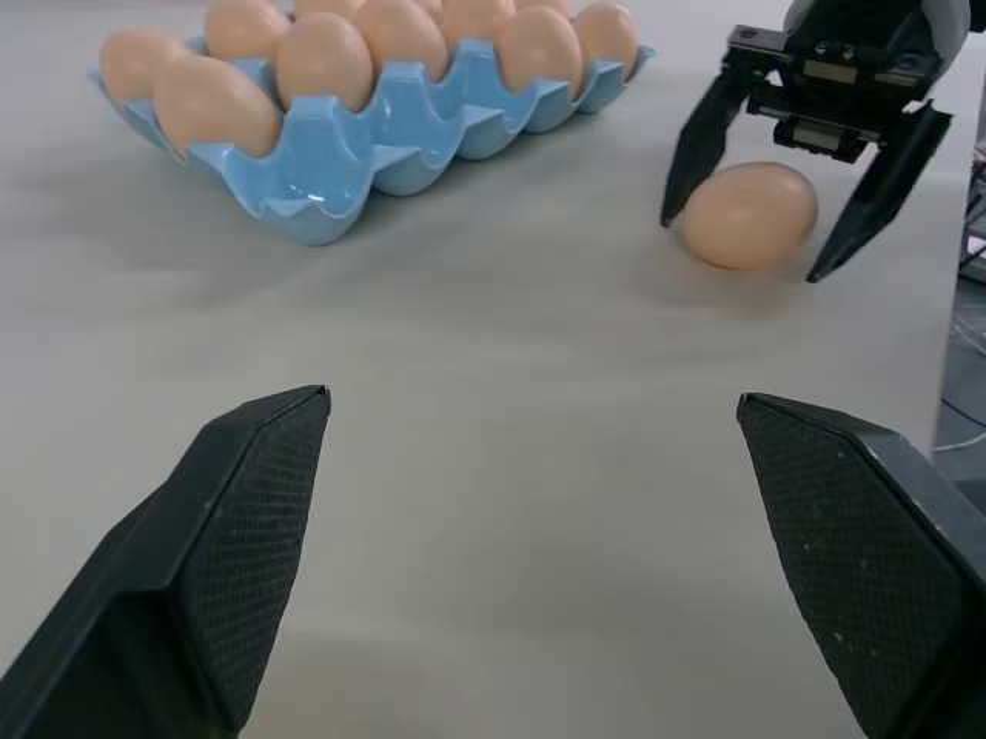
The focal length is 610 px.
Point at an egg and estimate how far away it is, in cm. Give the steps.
Position in the image: (751, 214)
Edges: (683, 215), (817, 215)
Span in pixels = 817 - 683 = 134 px
Physical span ≈ 4.3 cm
Distance from the camera = focal length × physical span / span in pixels = 610 × 4.3 / 134 = 19.6 cm
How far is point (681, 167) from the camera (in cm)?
23.9
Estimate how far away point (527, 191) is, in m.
0.260
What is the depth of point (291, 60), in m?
0.227
